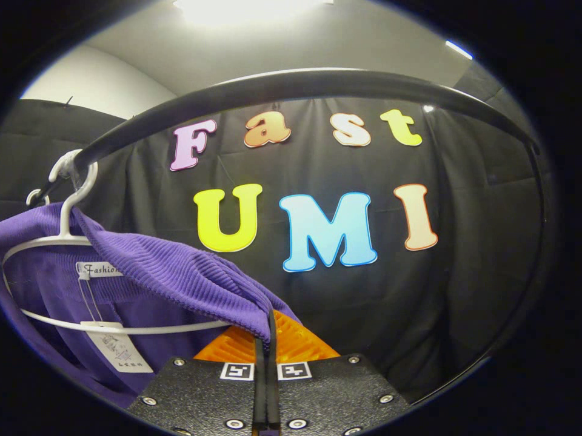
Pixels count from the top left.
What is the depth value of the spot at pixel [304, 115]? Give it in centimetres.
88 centimetres.
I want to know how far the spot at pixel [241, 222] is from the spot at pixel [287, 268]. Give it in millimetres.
278 millimetres.
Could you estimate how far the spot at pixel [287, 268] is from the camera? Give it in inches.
28 inches.
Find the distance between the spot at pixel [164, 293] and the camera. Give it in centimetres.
8 centimetres.
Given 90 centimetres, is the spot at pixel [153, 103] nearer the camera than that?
No.
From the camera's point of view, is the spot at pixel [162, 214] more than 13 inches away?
Yes.
